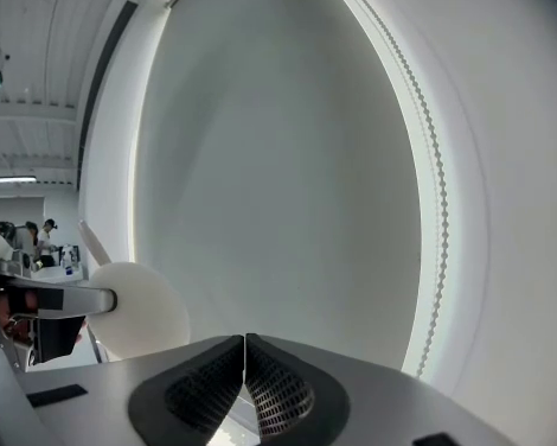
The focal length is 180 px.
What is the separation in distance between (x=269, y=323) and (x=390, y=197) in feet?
0.74

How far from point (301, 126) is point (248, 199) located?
0.13 m

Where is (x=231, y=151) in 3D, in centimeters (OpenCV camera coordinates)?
(-7.7, -12.6, 29.6)

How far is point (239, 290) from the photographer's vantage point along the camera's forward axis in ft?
0.91

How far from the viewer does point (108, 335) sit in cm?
11.0

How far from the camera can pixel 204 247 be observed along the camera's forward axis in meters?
0.33

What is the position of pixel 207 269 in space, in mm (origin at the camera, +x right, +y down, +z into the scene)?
(-135, 90, 318)

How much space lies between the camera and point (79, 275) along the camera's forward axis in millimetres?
865

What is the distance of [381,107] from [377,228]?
0.14m

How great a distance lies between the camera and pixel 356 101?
0.20 meters

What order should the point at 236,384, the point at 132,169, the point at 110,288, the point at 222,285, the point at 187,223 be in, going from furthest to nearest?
the point at 132,169 → the point at 187,223 → the point at 222,285 → the point at 110,288 → the point at 236,384

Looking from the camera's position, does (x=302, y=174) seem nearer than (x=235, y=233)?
Yes

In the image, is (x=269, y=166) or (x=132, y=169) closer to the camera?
(x=269, y=166)

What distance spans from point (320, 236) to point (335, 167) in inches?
3.25

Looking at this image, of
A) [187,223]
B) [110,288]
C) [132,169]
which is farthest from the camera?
[132,169]

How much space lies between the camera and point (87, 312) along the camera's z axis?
9.4cm

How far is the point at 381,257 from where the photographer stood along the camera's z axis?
0.599ft

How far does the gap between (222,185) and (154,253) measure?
34.5 centimetres

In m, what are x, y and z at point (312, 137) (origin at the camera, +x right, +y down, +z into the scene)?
(0.045, -0.110, 0.226)

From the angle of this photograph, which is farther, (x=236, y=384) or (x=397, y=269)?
(x=397, y=269)

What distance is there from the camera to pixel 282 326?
0.23m

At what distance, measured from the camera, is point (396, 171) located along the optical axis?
17.7cm

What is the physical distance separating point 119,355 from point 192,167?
0.36 m
